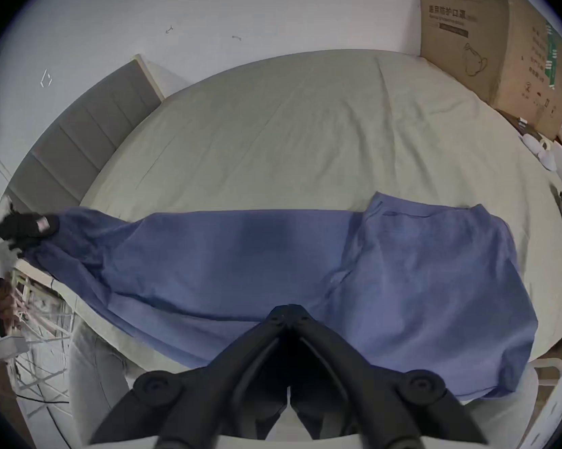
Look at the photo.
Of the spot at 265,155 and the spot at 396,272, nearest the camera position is the spot at 396,272.
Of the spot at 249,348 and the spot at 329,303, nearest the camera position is the spot at 249,348.
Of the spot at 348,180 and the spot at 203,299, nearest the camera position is the spot at 203,299.
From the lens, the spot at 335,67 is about 0.458 m away.
